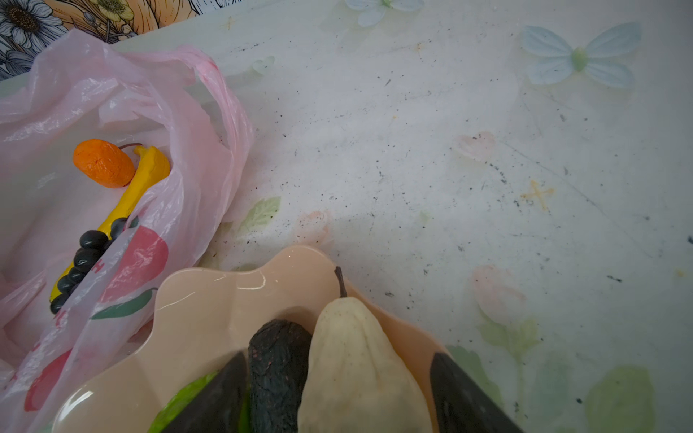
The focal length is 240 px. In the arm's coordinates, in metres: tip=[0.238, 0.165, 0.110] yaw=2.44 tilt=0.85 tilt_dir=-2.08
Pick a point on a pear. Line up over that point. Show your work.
Pear: at (360, 378)
Spot straight below the gripper: (348, 360)
Gap right in the picture: about 0.006 m
Gap up in the picture: about -0.007 m
Picture right, in the arm's axes = (cos(yaw), sin(yaw)) = (cos(2.44), sin(2.44)) = (-0.764, 0.645)
Picture up, in the arm's axes = (-sin(yaw), cos(yaw)) = (-0.645, -0.764)
Move = gap right * picture right + gap up * picture up = 0.006 * (-0.764, 0.645) + (-0.007) * (-0.645, -0.764) = (0.000, 0.009) m
Target = tip + move = (0.238, 0.165) + (0.000, 0.009) = (0.238, 0.174) m
Distance to move = sqrt(0.000^2 + 0.009^2) = 0.009 m
Lined up before moving (within 0.02 m)? 0.009 < 0.02, so yes
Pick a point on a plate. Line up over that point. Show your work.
Plate: at (209, 311)
Spot straight below the gripper: (348, 360)
Gap right in the picture: about -0.110 m
Gap up in the picture: about 0.025 m
Picture right, in the arm's axes = (cos(yaw), sin(yaw)) = (cos(2.44), sin(2.44)) = (-0.764, 0.645)
Picture up, in the arm's axes = (-sin(yaw), cos(yaw)) = (-0.645, -0.764)
Move = gap right * picture right + gap up * picture up = -0.110 * (-0.764, 0.645) + 0.025 * (-0.645, -0.764) = (0.068, -0.090) m
Target = tip + move = (0.238, 0.165) + (0.068, -0.090) = (0.306, 0.075) m
Distance to move = sqrt(0.068^2 + (-0.090)^2) = 0.113 m
Lined up before moving (within 0.02 m)? 0.113 >= 0.02, so no
